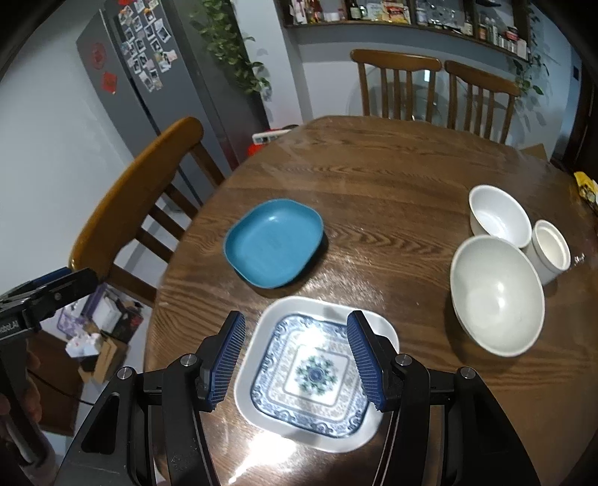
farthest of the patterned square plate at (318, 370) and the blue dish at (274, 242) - The blue dish.
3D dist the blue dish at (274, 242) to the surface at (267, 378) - 181 millimetres.
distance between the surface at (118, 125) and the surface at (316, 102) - 1307 millimetres.
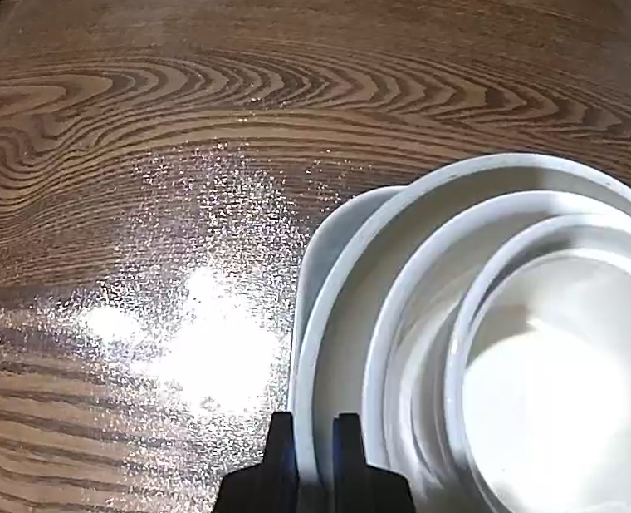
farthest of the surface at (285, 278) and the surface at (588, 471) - The surface at (285, 278).
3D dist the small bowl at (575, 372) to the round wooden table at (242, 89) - 185 millimetres.
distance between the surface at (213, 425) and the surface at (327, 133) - 131 millimetres.
